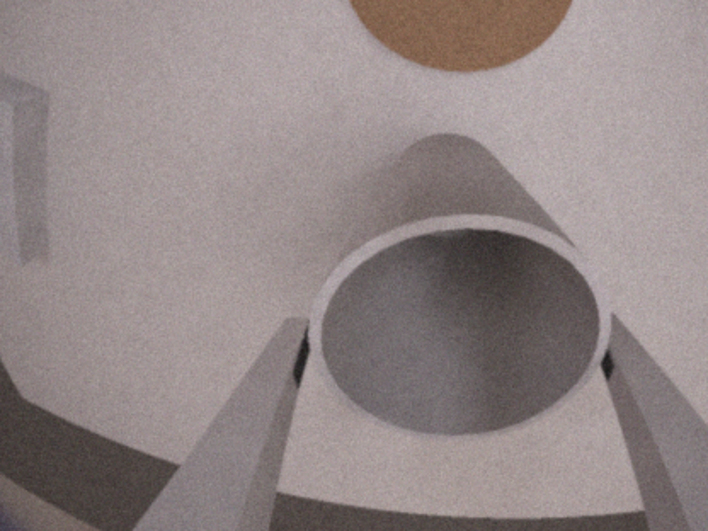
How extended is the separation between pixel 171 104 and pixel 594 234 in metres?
0.217

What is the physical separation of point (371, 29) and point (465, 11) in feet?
0.123

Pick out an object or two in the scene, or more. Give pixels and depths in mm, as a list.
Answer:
- cup (456, 302): 158 mm

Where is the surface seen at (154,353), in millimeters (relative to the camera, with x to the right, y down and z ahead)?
(-147, 64, 281)

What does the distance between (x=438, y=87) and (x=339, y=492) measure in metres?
0.346

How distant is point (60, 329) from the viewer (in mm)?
294

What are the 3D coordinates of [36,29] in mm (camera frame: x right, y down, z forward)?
(-186, -127, 166)

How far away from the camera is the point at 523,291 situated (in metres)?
0.138

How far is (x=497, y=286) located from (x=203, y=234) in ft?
0.502

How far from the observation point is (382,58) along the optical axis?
0.518 feet

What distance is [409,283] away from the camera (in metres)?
0.163

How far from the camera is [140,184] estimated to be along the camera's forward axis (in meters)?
0.208

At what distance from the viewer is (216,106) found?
7.06 inches

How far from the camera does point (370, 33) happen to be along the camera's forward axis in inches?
6.01

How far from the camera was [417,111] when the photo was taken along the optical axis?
167 millimetres
